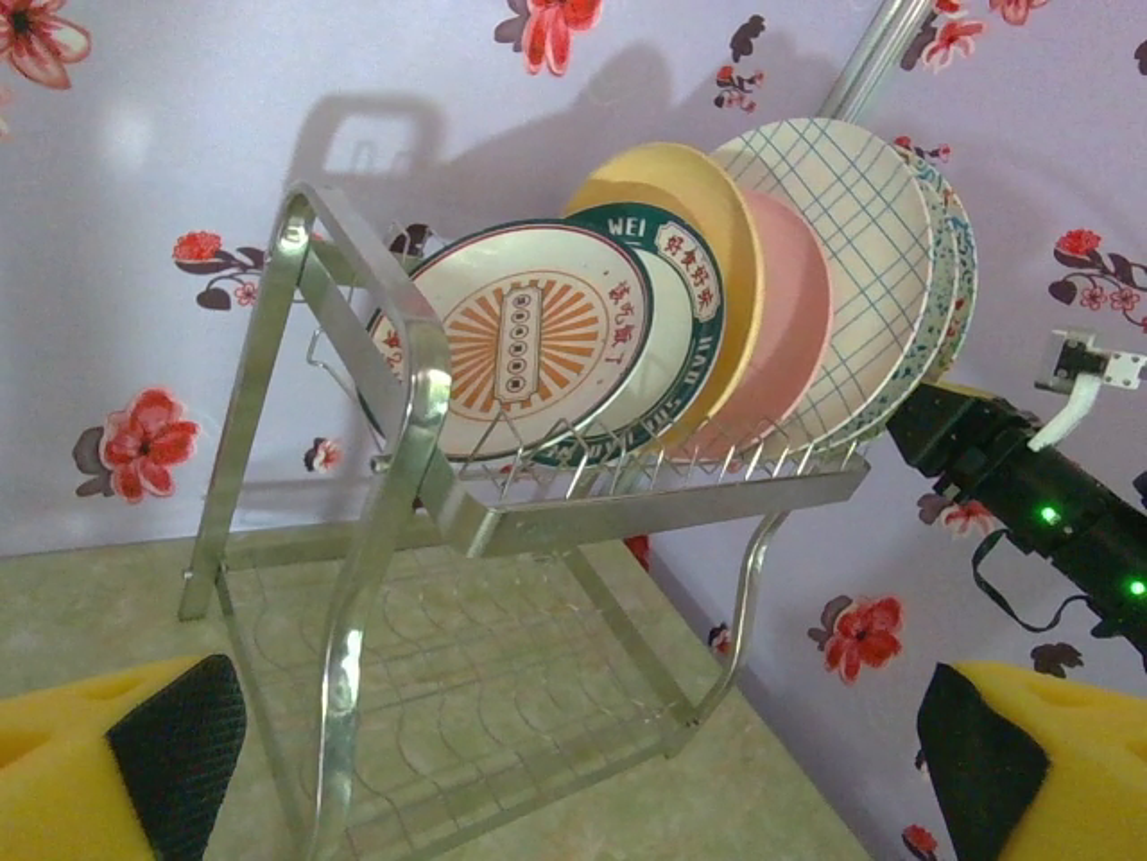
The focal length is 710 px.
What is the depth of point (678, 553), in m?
0.95
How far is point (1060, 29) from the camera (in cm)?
62.4
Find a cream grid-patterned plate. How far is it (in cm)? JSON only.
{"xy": [853, 189], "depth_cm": 47.2}
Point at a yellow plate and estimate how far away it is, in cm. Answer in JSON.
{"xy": [674, 178], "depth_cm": 44.1}
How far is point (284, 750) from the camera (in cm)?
52.7
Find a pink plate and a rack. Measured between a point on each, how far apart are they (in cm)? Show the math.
Pink plate: at (778, 377), depth: about 45.9 cm
Rack: at (511, 680), depth: about 68.8 cm
Gap in the image plane: about 34.0 cm
Depth gap = 68.8 - 45.9 = 22.9 cm
Straight-line distance = sqrt(gap in the image plane^2 + depth gap^2) = sqrt(34.0^2 + 22.9^2) = 41.0 cm
